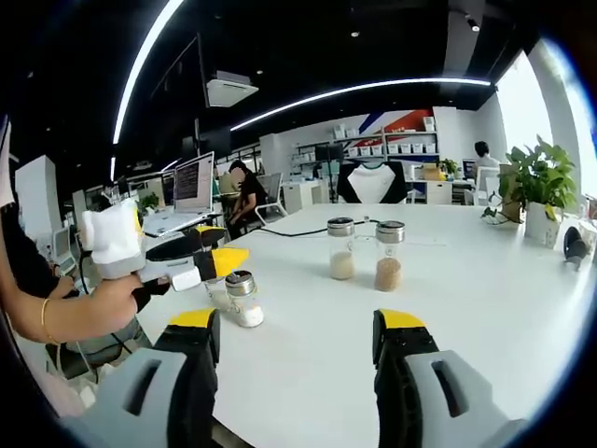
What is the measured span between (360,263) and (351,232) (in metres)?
0.121

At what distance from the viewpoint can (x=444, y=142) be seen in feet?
11.003

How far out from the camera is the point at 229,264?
209mm

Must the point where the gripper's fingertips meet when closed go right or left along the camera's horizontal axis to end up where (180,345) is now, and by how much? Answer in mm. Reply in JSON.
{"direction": "left", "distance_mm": 57}

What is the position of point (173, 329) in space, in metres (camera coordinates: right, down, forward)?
(-0.056, 0.048, 0.067)

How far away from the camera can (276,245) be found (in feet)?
2.086

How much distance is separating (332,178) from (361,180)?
124.46 inches

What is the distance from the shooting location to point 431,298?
26.8cm

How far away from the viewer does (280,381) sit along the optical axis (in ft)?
0.584

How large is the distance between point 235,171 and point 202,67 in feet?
5.857

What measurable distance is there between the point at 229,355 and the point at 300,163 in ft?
18.659

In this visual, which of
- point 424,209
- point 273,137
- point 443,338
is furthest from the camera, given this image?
point 273,137

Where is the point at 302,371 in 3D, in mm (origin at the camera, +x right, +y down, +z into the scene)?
(8, 182, 190)

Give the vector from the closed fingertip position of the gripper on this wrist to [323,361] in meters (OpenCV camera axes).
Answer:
(0.023, 0.120, 0.074)

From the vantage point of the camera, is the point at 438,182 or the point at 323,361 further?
the point at 438,182

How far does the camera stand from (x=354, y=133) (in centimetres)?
477.2

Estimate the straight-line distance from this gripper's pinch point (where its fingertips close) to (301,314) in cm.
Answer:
20.1

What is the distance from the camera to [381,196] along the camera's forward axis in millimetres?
1147

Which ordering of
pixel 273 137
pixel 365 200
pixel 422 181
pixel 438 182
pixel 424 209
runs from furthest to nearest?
pixel 273 137 → pixel 422 181 → pixel 438 182 → pixel 365 200 → pixel 424 209

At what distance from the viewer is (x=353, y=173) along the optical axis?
1.259 m

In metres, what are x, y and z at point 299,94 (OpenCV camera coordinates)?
(0.089, -2.850, 3.696)

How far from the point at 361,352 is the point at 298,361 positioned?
82mm

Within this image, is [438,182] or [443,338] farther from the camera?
[438,182]

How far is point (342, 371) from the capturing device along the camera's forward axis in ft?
0.592

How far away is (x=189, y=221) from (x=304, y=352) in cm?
60.0

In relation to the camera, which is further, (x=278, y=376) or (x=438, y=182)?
(x=438, y=182)

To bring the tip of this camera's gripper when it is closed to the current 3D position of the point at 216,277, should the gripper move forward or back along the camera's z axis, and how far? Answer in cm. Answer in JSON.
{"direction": "forward", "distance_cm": 7.7}
